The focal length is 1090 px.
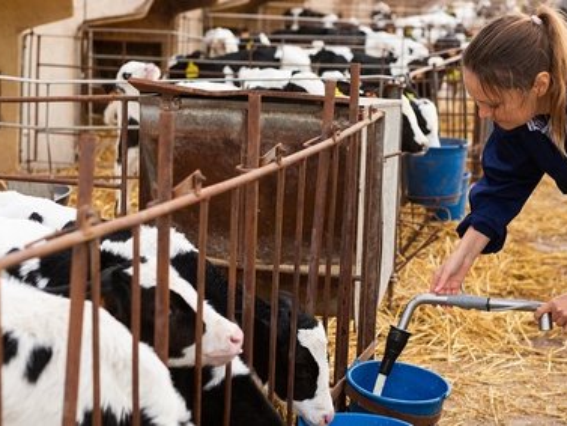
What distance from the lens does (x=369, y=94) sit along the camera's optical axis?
7.37m

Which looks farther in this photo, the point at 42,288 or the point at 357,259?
the point at 357,259

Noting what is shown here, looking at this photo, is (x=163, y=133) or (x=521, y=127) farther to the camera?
(x=521, y=127)

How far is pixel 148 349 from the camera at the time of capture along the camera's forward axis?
291 centimetres

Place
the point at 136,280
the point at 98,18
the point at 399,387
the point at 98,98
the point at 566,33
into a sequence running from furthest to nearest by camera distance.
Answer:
the point at 98,18, the point at 98,98, the point at 399,387, the point at 566,33, the point at 136,280

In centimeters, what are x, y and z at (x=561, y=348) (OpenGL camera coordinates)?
(161, -78, -633)

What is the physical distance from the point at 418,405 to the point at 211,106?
5.71 feet

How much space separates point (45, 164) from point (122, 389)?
8.81 metres

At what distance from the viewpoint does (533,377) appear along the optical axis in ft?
19.3

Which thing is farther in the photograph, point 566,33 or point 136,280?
point 566,33

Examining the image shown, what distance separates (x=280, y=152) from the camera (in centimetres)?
340

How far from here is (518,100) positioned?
321 centimetres

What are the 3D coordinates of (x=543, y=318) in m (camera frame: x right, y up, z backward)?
(0.82, -0.33, -3.43)

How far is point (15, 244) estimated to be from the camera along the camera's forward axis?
13.8 feet

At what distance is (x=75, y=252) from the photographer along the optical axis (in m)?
2.25

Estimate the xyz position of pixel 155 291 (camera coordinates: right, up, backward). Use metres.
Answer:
(-0.35, -0.22, -3.02)

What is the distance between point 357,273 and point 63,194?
103 inches

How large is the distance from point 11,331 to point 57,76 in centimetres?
919

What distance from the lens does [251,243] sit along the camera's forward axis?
3325 millimetres

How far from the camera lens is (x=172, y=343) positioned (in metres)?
3.27

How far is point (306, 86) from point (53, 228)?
422cm

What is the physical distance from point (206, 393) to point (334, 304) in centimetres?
147

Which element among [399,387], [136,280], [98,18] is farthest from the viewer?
[98,18]
